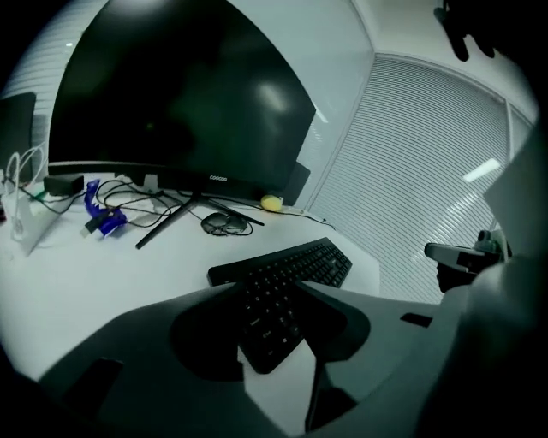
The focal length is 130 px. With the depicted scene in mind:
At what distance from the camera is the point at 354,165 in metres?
0.752

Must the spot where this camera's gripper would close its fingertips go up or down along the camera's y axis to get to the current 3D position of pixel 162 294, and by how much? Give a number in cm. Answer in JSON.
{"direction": "down", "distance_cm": 4.3}

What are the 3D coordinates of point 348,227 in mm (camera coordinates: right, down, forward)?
(492, 51, 777)

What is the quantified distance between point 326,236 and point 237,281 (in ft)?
1.799

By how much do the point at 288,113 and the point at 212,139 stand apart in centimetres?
25.0

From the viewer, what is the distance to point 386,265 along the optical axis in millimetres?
599

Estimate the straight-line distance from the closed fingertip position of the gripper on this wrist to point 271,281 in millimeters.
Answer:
86

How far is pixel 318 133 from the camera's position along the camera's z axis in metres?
0.642

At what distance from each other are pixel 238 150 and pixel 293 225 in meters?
0.364

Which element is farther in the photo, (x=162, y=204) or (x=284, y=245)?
(x=284, y=245)

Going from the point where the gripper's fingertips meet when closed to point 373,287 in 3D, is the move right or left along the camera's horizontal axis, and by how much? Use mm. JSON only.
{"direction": "right", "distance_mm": 343}

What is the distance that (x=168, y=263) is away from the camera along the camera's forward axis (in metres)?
0.160

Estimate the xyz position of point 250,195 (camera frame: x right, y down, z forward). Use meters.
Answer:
(-0.094, -0.100, 0.531)

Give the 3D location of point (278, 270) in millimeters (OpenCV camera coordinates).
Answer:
(10, 88, 213)

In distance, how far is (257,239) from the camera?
0.334m

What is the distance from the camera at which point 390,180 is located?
598 millimetres

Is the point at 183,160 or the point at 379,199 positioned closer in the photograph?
the point at 183,160

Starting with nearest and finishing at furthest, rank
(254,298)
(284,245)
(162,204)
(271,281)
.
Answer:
(254,298), (271,281), (162,204), (284,245)

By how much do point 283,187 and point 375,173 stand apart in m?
0.636

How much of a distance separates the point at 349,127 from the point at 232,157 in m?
0.974

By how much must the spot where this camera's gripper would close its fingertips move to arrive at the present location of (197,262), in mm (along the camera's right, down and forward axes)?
(-134, 18, 82)

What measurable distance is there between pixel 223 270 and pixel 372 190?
89.1 centimetres

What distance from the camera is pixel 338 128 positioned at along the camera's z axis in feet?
2.371

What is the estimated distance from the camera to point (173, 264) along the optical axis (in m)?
0.164

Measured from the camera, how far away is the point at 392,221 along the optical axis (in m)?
0.593

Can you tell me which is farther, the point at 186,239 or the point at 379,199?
the point at 379,199

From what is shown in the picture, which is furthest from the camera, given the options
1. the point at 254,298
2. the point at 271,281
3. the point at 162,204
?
the point at 162,204
